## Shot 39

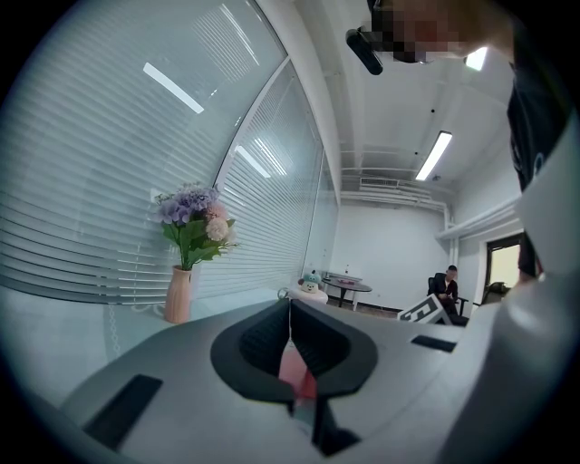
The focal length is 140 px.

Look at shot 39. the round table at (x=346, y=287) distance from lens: 1.8 metres
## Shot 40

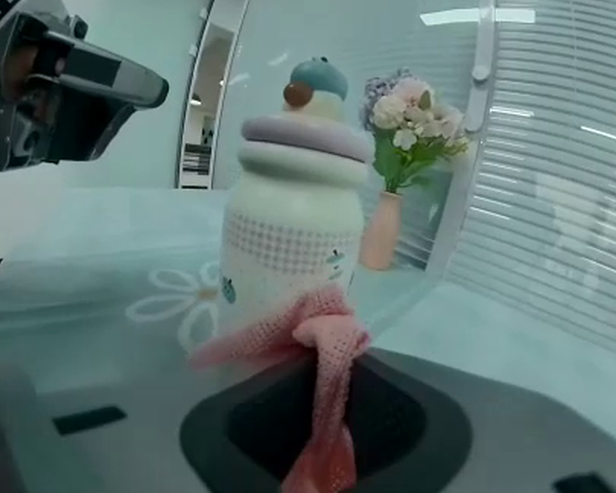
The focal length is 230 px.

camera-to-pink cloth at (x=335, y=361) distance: 0.1 metres
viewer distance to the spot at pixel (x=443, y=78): 0.3 metres
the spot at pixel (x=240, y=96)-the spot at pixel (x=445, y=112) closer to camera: the spot at pixel (x=445, y=112)
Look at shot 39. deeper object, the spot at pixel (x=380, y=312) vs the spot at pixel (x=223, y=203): the spot at pixel (x=380, y=312)
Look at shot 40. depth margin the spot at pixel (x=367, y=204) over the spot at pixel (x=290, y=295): 0.4 metres
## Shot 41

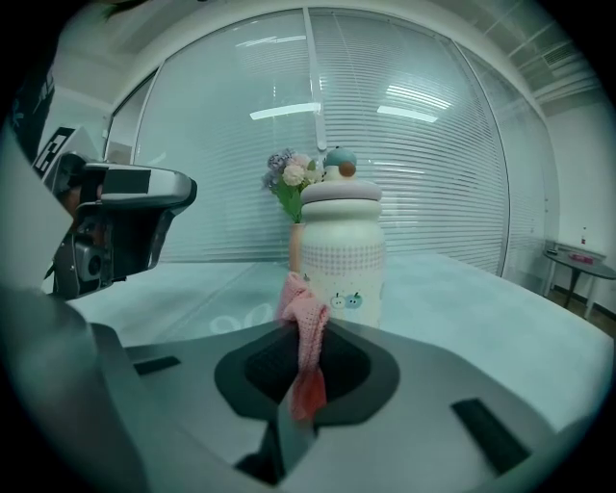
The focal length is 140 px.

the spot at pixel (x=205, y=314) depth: 0.2 metres
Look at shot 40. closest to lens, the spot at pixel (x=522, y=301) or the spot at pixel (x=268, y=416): the spot at pixel (x=268, y=416)
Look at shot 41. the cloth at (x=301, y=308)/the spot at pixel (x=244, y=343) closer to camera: the spot at pixel (x=244, y=343)
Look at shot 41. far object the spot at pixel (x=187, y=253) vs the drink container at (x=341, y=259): the spot at pixel (x=187, y=253)
